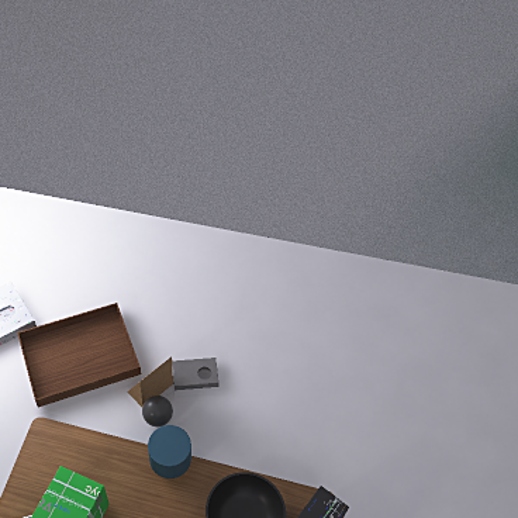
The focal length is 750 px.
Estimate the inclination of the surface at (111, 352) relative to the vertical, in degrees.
approx. 90 deg
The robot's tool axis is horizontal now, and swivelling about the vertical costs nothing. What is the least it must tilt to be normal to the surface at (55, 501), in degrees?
approx. 90 deg
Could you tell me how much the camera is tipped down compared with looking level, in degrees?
approx. 54 deg
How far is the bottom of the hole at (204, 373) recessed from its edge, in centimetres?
approx. 0.8 centimetres
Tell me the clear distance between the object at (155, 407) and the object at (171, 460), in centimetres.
approx. 1.3 centimetres
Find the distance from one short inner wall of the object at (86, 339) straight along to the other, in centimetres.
approx. 15.0 centimetres
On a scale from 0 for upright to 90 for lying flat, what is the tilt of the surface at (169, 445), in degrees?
approx. 90 deg
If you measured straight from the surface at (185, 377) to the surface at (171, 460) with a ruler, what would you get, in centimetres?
approx. 14.2 centimetres
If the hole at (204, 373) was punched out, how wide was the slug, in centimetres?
approx. 2.0 centimetres
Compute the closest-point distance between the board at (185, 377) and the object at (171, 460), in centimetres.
approx. 7.3 centimetres
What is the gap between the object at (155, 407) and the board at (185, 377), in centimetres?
approx. 2.7 centimetres
